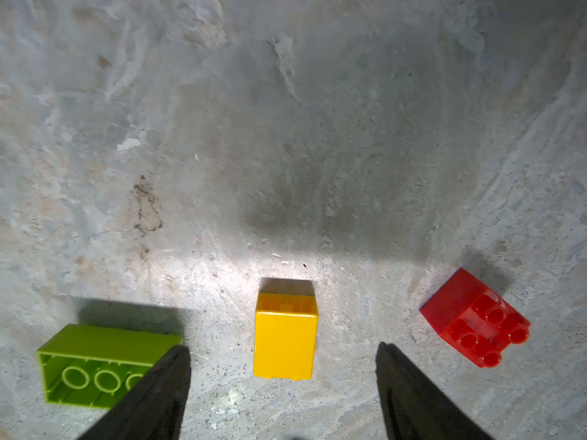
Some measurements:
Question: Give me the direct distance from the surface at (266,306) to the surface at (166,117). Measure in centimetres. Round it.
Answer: Roughly 10 cm

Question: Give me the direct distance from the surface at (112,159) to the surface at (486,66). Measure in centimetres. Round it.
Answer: Roughly 18 cm

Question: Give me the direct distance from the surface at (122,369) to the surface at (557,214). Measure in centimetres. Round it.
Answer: Roughly 24 cm

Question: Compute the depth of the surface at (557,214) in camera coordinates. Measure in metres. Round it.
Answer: Roughly 0.14 m

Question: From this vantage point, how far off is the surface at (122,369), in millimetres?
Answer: Roughly 125 mm

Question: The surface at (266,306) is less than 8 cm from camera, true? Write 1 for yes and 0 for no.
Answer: 0

